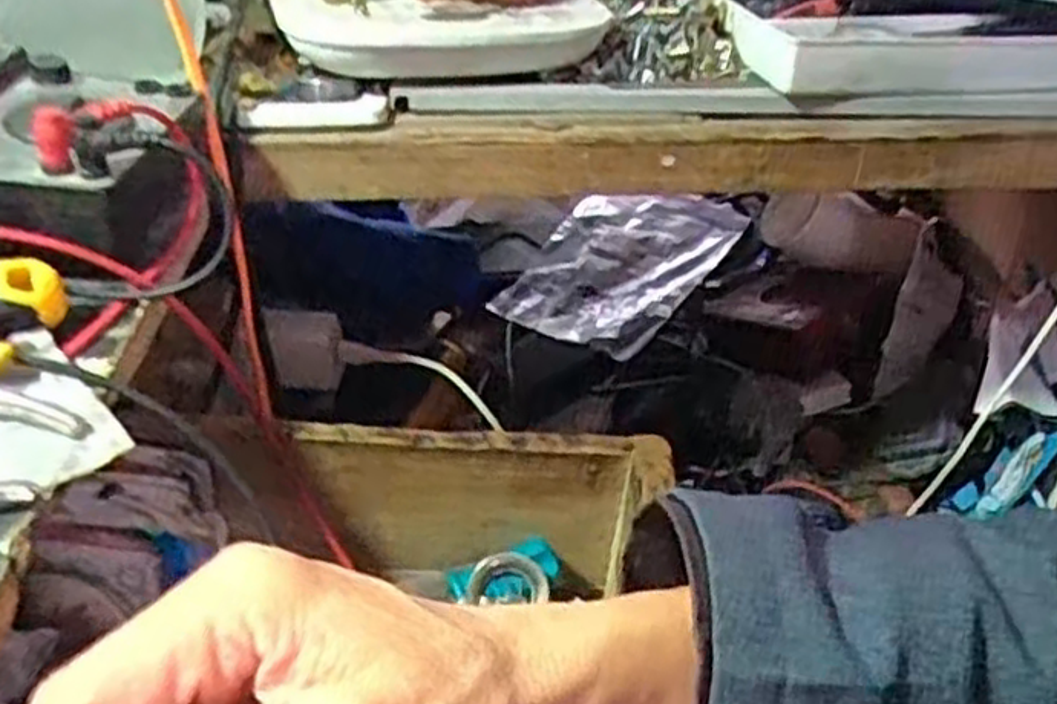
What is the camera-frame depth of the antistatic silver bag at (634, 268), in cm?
88.2
